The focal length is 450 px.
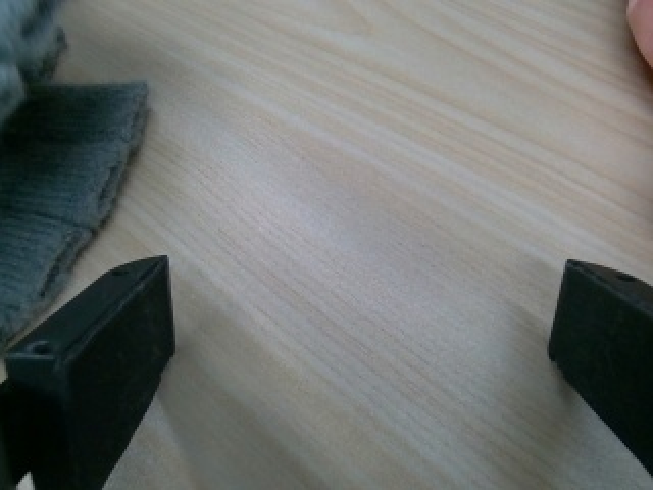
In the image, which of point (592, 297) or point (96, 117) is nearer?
point (592, 297)

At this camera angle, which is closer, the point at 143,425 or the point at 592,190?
the point at 143,425

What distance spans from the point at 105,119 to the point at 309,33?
0.240ft

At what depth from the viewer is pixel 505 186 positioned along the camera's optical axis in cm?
12.2

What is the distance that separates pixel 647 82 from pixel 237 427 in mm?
158

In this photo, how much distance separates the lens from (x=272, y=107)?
135mm

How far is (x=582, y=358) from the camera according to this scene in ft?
0.264

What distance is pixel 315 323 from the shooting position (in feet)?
0.341

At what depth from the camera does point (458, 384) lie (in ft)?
0.321

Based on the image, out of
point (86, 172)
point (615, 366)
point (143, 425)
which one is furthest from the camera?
point (86, 172)

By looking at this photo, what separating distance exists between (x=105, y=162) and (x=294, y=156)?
0.052m

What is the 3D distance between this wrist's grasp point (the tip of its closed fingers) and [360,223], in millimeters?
13

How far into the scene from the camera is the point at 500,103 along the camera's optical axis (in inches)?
5.40

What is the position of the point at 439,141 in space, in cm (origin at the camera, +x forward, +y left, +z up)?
(13.0, -3.3, 3.0)

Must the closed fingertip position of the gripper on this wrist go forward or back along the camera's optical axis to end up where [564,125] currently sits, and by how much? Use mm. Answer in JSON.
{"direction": "forward", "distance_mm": 21}

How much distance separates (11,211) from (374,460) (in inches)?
4.21

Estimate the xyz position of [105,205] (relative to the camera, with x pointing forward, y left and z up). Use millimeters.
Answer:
(115, 58, 10)

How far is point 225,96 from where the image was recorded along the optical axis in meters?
0.137

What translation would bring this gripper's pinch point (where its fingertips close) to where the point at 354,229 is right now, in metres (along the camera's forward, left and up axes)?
(0.003, -0.001, 0.010)

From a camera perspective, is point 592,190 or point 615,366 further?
point 592,190

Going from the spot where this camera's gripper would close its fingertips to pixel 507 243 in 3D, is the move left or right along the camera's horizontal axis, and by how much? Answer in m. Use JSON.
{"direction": "right", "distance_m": 0.040}

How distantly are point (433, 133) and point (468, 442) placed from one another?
8.3 cm

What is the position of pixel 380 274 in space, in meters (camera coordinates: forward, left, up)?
(0.110, -0.013, -0.007)

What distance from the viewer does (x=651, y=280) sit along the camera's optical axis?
110mm

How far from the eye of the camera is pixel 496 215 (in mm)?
118

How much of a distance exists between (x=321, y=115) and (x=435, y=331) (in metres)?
0.072

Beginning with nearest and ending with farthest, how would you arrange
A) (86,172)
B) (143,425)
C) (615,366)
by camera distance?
(615,366), (143,425), (86,172)
